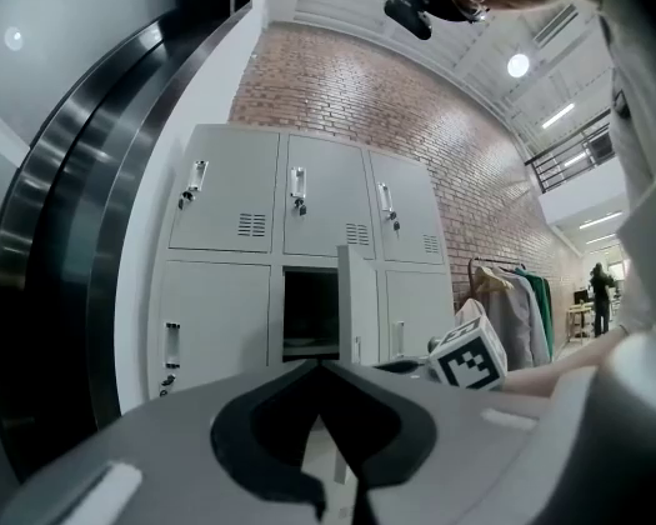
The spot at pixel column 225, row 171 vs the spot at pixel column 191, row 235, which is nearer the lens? The spot at pixel column 191, row 235
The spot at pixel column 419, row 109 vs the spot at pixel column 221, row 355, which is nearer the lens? The spot at pixel column 221, row 355
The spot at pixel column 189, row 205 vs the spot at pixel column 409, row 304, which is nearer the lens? The spot at pixel column 189, row 205
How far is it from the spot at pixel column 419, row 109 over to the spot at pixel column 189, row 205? Roughly 91.8 in
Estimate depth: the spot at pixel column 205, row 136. Roughly 17.7 in
